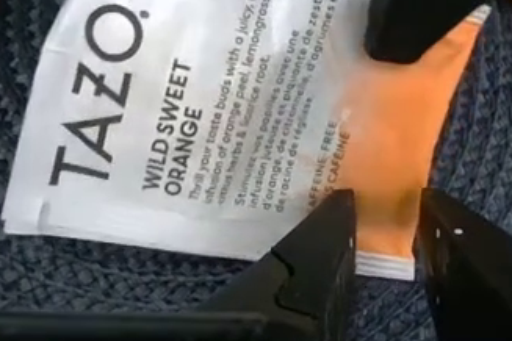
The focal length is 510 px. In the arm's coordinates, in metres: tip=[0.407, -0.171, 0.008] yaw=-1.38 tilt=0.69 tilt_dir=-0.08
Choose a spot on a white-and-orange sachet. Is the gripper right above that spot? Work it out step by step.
White-and-orange sachet: pixel (198, 89)
Going straight down, the gripper lands at: (362, 217)
Gap right in the image ≈ -0.038 m
Gap up in the image ≈ 0.024 m
Image right, in the arm's axes = (cos(yaw), sin(yaw)) = (cos(-1.38), sin(-1.38)) = (0.190, -0.982)
Image up, in the arm's axes = (-sin(yaw), cos(yaw)) = (0.982, 0.190)
Move = gap right * image right + gap up * image up = -0.038 * (0.190, -0.982) + 0.024 * (0.982, 0.190) = (0.016, 0.042) m
Goal = tip + move = (0.407, -0.171) + (0.016, 0.042) = (0.423, -0.129) m
Distance to move = sqrt(0.016^2 + 0.042^2) = 0.045 m
Lined up (within 0.02 m)? 0.045 >= 0.02, so no
